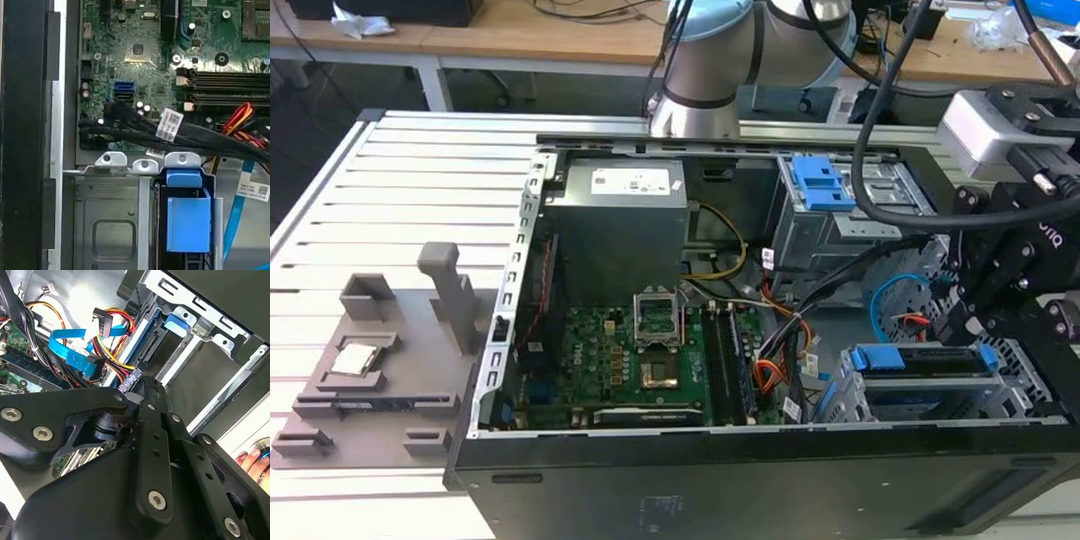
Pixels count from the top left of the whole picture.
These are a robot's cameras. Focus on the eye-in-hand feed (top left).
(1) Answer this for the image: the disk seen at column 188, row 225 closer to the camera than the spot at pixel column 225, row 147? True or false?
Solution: True.
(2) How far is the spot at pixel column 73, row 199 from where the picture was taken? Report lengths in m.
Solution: Somewhere near 0.335 m.
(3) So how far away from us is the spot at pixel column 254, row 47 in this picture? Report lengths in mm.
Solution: About 338 mm.
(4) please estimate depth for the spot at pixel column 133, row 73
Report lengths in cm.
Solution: Estimated at 33.9 cm.
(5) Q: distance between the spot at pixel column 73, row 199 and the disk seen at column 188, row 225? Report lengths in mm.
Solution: Around 170 mm.
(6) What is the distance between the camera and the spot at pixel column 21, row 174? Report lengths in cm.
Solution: The depth is 17.3 cm.
